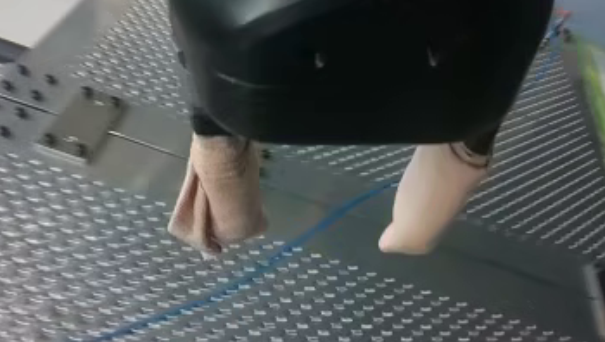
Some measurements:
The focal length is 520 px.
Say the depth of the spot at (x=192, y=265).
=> 47.0cm
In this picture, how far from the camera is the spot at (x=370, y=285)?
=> 51.5cm
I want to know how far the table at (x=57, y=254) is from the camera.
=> 43.7cm
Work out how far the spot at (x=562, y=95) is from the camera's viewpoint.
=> 92.6cm
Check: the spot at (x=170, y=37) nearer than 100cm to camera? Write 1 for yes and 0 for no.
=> 1
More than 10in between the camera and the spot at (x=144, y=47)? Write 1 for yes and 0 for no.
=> 1
